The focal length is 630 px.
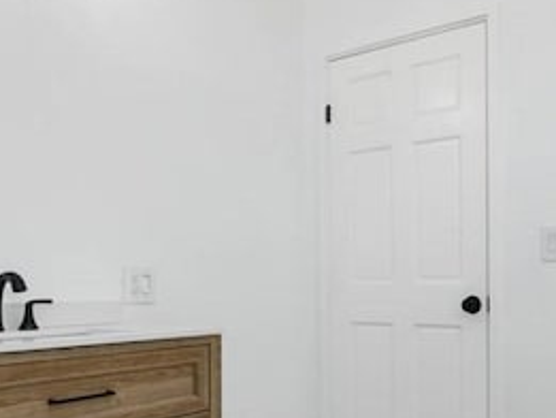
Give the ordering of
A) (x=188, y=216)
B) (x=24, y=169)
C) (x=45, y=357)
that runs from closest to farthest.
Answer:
(x=45, y=357), (x=24, y=169), (x=188, y=216)

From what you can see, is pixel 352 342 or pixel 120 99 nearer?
pixel 120 99

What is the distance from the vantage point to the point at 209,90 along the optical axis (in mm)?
2506

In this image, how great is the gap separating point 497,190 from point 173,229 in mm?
1177

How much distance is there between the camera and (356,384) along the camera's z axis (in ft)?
8.71

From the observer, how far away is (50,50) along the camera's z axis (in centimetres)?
204

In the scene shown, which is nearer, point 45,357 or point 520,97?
point 45,357

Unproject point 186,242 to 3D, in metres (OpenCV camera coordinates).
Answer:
(-0.31, 0.13, 2.35)

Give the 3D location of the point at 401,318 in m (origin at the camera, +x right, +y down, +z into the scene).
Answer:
(0.51, 0.45, 2.52)

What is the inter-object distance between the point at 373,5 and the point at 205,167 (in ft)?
3.31

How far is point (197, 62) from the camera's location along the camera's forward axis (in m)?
2.47

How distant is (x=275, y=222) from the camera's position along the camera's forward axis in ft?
8.88

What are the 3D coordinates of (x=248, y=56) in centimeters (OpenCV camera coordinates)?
(-10, -61, 268)

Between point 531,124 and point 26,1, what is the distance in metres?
1.65

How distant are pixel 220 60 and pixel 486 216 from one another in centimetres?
118

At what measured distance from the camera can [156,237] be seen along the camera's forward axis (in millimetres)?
2258

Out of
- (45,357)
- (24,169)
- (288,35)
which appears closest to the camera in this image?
(45,357)

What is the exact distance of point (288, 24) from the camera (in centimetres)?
290

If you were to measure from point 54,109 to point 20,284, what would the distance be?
570mm

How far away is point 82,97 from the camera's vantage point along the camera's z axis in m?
2.10

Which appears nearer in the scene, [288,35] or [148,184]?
[148,184]

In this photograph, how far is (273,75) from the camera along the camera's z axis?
9.15 feet

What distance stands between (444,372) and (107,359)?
54.4 inches
